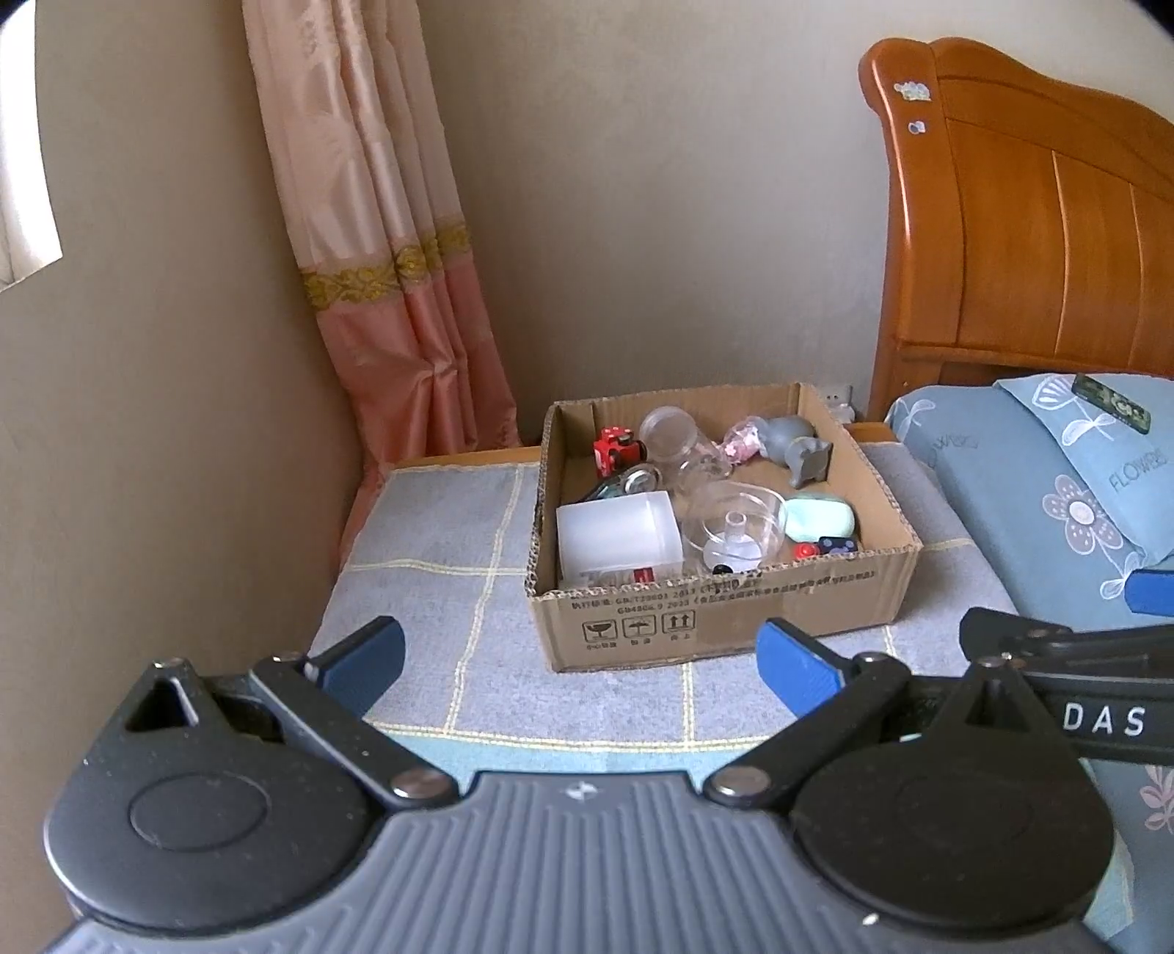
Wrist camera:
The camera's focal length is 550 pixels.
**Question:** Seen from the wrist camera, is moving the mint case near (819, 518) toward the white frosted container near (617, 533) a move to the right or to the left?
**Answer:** Left.

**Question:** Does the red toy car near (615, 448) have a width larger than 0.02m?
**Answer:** Yes.

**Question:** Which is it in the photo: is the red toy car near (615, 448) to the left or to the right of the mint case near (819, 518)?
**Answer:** Left.

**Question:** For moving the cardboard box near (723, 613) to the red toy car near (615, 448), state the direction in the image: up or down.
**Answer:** Up.

